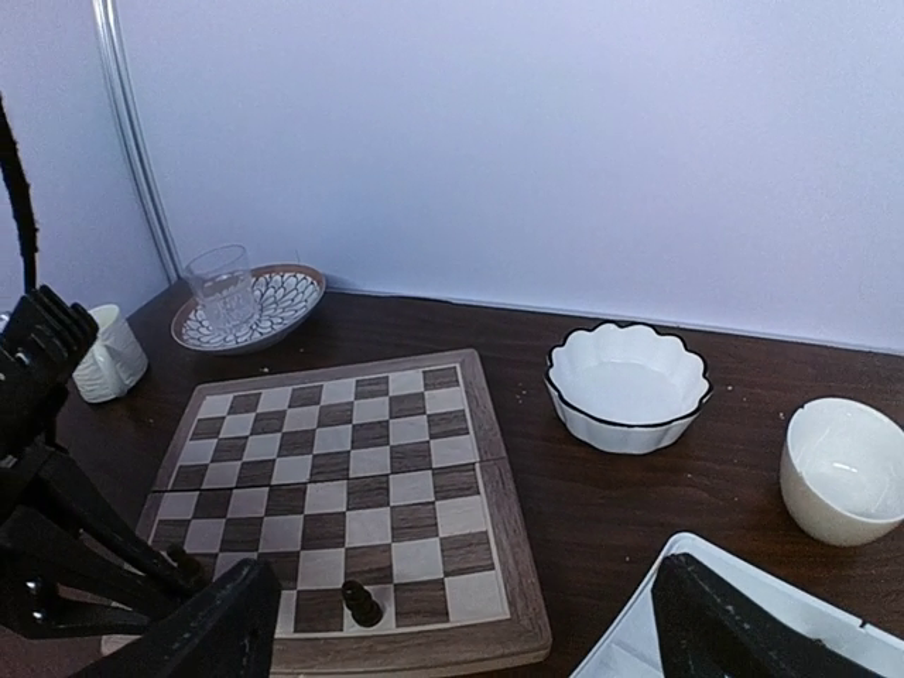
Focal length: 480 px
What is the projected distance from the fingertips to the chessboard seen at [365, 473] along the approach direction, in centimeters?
20 centimeters

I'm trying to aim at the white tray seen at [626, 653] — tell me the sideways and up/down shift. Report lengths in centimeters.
right 9 centimeters, down 15 centimeters

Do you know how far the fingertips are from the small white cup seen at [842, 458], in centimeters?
35 centimeters

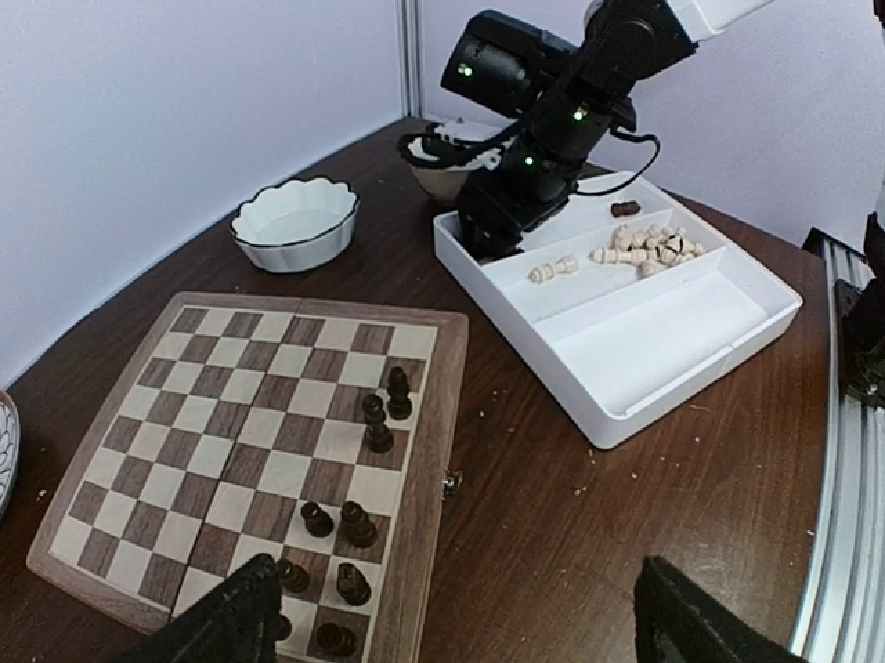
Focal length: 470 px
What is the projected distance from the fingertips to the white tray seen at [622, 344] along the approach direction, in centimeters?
28 centimeters

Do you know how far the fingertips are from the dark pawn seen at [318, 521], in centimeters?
18 centimeters

